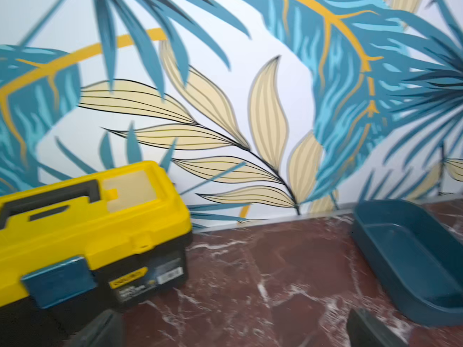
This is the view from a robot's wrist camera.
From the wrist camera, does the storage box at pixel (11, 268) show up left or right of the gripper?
left
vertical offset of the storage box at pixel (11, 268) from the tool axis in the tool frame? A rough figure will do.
down: 116 millimeters
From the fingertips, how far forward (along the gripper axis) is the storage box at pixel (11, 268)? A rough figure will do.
140 millimeters
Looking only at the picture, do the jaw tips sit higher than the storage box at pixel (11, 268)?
no
